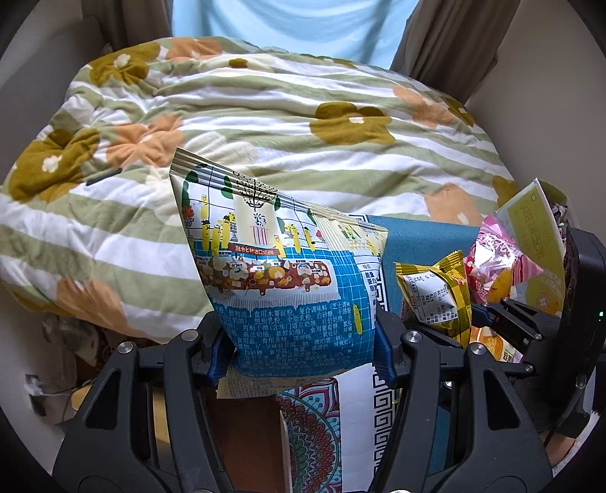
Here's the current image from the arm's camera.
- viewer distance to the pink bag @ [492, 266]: 20.8 centimetres.
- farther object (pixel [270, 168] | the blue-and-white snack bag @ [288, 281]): Pixel [270, 168].
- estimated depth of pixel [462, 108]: 96.3 centimetres.
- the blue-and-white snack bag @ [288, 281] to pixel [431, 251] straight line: 28.6 centimetres.
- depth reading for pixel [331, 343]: 7.9 centimetres.
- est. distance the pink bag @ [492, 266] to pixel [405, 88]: 92.9 centimetres.
